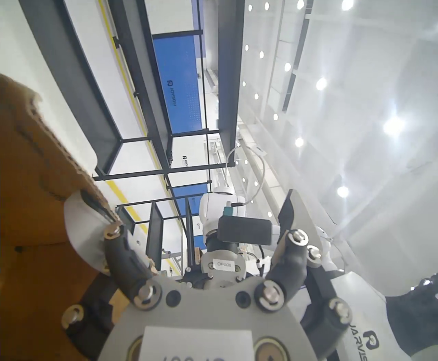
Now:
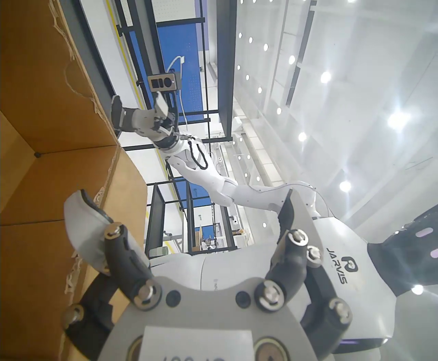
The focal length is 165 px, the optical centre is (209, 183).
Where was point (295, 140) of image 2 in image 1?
[292, 145]
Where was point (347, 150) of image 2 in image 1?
[344, 156]
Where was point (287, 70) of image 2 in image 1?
[283, 76]
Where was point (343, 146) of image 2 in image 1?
[340, 151]
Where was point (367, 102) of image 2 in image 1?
[363, 108]
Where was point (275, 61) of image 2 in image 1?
[271, 67]
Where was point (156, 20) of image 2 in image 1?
[152, 32]
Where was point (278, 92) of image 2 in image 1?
[274, 98]
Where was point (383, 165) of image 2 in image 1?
[380, 171]
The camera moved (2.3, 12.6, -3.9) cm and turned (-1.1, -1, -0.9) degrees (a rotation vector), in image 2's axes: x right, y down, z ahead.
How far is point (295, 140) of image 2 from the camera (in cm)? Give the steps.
Match in image 1: (292, 145)
Lens distortion: small
Corrected for the turn = (292, 145) rotated by (1.1, 1, 0.9) degrees = (297, 143)
Disparity in y = 143 - 140 = 3 px, too small to triangulate
Depth by eye ≈ 530.7 cm
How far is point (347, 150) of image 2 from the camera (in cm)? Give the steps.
Match in image 1: (344, 156)
Lens distortion: too large to triangulate
Depth by eye ≈ 397.8 cm
